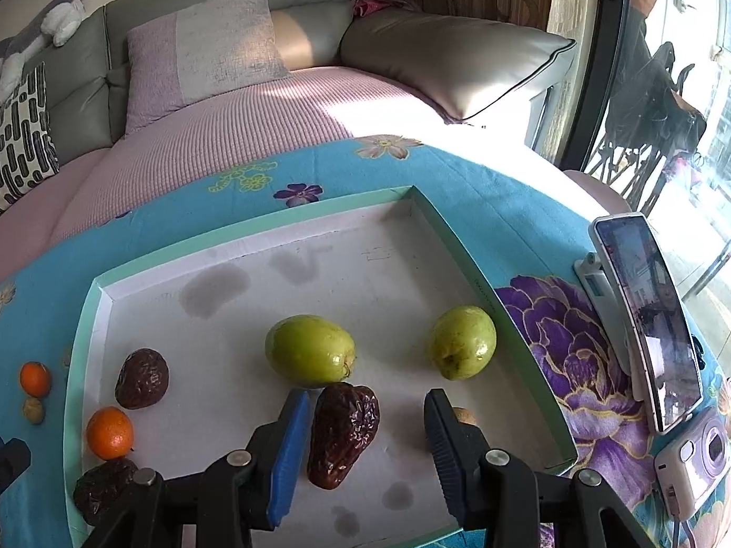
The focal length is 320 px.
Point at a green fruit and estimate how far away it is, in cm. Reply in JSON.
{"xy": [306, 348], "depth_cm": 15.9}
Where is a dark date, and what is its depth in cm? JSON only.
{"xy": [346, 417], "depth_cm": 14.3}
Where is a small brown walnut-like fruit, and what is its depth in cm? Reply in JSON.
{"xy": [142, 381], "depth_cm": 15.7}
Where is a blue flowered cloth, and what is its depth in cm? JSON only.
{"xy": [525, 239], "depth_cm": 24.6}
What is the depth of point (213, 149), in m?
0.379
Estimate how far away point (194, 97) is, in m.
0.515
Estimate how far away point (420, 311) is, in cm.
21.1
